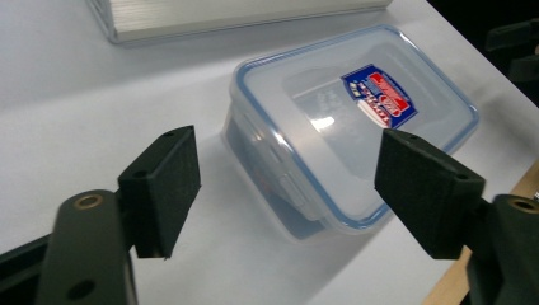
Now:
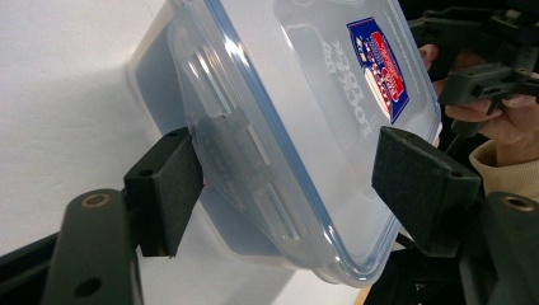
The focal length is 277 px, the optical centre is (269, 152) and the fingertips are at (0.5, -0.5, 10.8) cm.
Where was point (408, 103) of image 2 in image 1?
[417, 115]
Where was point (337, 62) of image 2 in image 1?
[330, 102]
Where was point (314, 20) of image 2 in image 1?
[313, 85]
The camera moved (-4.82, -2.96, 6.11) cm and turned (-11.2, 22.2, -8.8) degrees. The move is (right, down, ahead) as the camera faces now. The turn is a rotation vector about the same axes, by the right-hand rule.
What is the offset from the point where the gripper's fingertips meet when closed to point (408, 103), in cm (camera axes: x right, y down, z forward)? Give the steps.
Match in image 1: (417, 115)
Lens distortion: small
Without the rotation = (417, 115) rotated by (11.2, -22.2, 8.8) degrees = (308, 79)
Disparity in x = 308 - 408 = -100 px
Pixels from centre = 308 - 269 = 39 px
Depth = (focal length * move right - pixels from centre * move ahead) / disparity = (277 * (-4.82) - 39 * 6.11) / (-100) = (-1335.14 - 238.29) / (-100) = -1573.43 / (-100) = 15.7 cm
Right of the camera = (x - centre x) * depth / focal length = (408 - 269) * 15.7 / 277 = 7.9 cm
Down from the camera = (y - centre y) * depth / focal length = (103 - 152) * 15.7 / 277 = -2.8 cm
Offset = (right, down, depth) - fingertips = (7.9, -2.8, 15.7) - (0.5, -0.5, 10.8) = (7.4, -2.3, 4.9) cm
Between the fingers? no
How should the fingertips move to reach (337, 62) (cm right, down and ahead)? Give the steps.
Match in image 1: (330, 102)
Lens distortion: small
Without the rotation = (330, 102) rotated by (11.2, -22.2, 8.8) degrees = (233, 46)
Disparity in x = 233 - 337 = -104 px
Pixels from centre = 233 - 269 = -36 px
Depth = (focal length * move right - pixels from centre * move ahead) / disparity = (277 * (-4.82) - (-36) * 6.11) / (-104) = (-1335.14 - (-219.96)) / (-104) = -1115.18 / (-104) = 10.7 cm
Right of the camera = (x - centre x) * depth / focal length = (337 - 269) * 10.7 / 277 = 2.6 cm
Down from the camera = (y - centre y) * depth / focal length = (62 - 152) * 10.7 / 277 = -3.5 cm
Offset = (right, down, depth) - fingertips = (2.6, -3.5, 10.7) - (0.5, -0.5, 10.8) = (2.1, -3.0, -0.1) cm
Between the fingers? no
